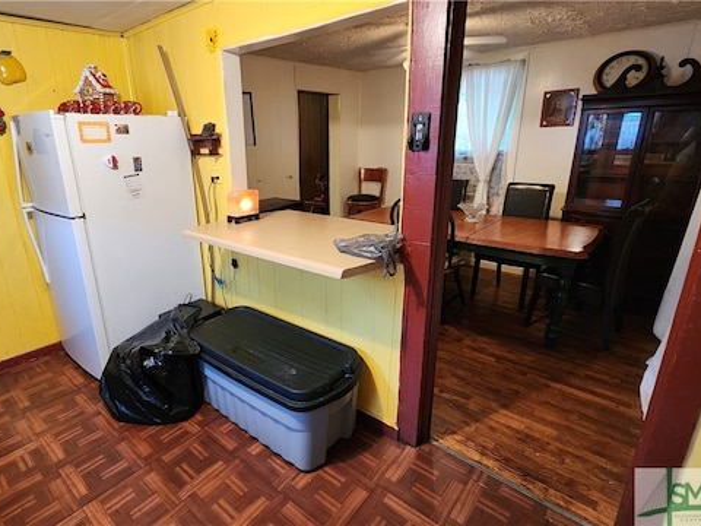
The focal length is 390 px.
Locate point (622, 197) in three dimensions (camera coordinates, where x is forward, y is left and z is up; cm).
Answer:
(338, -212, 51)

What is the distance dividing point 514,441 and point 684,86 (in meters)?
2.77

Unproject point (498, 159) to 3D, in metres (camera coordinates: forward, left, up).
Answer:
(4.10, -1.44, 1.02)

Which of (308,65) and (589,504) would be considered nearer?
(589,504)

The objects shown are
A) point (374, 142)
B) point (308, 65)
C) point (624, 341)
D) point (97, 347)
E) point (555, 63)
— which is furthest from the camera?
point (374, 142)

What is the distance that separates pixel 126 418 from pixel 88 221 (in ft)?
3.32

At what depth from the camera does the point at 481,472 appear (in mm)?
1712

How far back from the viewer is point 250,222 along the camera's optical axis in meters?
2.00

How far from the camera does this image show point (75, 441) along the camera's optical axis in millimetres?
1711

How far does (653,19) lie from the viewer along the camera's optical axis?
2998 mm

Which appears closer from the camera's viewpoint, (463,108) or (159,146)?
(159,146)

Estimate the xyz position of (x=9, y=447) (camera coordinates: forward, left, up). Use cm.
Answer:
(165, 159, -86)

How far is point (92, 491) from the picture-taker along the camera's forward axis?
148 cm

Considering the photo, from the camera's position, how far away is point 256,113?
383cm

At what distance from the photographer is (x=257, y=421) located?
5.68ft

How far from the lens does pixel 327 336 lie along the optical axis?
1.94 m

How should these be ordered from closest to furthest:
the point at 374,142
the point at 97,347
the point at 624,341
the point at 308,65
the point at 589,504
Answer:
the point at 589,504, the point at 97,347, the point at 624,341, the point at 308,65, the point at 374,142

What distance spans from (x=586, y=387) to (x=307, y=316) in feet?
5.26

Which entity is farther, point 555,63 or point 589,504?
point 555,63

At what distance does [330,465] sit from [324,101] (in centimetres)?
416

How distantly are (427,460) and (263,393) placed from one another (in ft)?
2.54

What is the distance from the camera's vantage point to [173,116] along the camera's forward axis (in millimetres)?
2103

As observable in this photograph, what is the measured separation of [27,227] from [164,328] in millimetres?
1115
